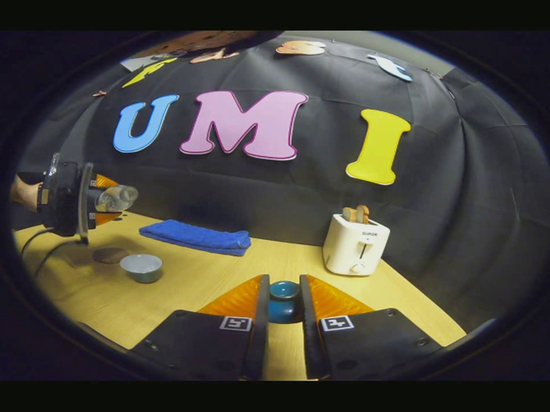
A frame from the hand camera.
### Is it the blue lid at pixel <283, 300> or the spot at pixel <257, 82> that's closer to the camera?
the blue lid at pixel <283, 300>

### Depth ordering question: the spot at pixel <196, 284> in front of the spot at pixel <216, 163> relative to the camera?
yes

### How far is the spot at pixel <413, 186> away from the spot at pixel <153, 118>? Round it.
around 100 centimeters

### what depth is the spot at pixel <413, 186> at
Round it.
around 49 centimeters

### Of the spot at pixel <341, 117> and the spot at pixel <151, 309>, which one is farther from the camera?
the spot at pixel <341, 117>

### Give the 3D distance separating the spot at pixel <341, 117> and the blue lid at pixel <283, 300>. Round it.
around 60 centimeters

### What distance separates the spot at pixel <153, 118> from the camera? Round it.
around 53 centimeters

